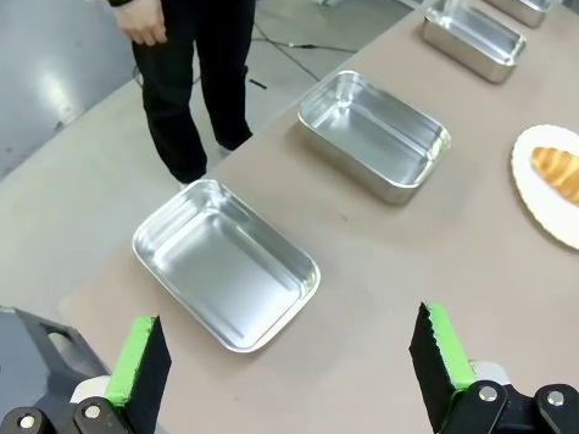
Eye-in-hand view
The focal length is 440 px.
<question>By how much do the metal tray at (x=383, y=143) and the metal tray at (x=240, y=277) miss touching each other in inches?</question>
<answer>4.8 inches</answer>
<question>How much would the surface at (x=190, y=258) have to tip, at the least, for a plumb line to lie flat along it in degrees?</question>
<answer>88°</answer>
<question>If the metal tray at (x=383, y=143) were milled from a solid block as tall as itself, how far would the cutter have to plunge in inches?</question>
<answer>2.0 inches</answer>
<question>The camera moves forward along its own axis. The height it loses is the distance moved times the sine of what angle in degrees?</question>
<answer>62°</answer>
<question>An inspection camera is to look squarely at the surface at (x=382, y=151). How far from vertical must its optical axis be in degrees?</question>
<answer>2°</answer>
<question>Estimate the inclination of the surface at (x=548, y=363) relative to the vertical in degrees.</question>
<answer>90°</answer>
